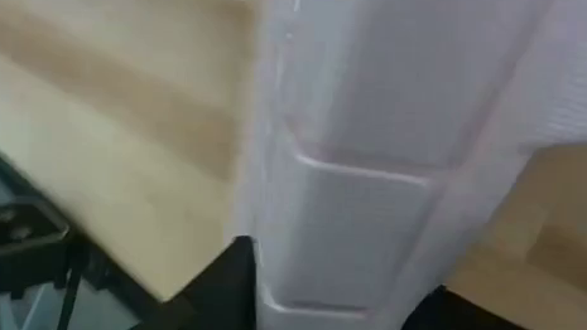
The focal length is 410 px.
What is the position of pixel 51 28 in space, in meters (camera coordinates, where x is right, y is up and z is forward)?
(-0.134, 0.076, 0.223)

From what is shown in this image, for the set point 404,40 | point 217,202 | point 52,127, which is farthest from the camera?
point 52,127

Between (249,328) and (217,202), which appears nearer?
(249,328)

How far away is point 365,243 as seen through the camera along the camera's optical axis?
6.8 centimetres

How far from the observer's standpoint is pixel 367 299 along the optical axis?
0.07 m

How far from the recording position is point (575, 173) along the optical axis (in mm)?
108

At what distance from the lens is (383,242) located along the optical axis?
6.8cm

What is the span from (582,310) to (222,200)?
4.77 inches

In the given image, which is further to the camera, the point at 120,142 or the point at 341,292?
the point at 120,142

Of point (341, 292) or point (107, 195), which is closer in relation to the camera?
point (341, 292)

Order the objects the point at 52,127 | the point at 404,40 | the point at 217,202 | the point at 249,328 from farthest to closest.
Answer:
the point at 52,127, the point at 217,202, the point at 249,328, the point at 404,40

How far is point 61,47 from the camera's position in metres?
0.22

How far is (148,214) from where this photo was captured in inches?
7.40

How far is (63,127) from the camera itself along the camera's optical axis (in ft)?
0.72

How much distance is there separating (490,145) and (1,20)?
11.62 inches

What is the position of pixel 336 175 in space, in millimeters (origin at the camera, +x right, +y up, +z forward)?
(6, -2, 62)

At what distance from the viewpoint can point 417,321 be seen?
6.9cm

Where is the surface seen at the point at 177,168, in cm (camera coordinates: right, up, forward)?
(-5.1, -0.1, 17.8)

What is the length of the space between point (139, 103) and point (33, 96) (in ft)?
0.31

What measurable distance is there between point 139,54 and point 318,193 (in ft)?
0.51

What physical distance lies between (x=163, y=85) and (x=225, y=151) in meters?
0.05

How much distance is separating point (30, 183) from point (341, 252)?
23.7 centimetres

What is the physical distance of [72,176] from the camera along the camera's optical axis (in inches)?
8.55
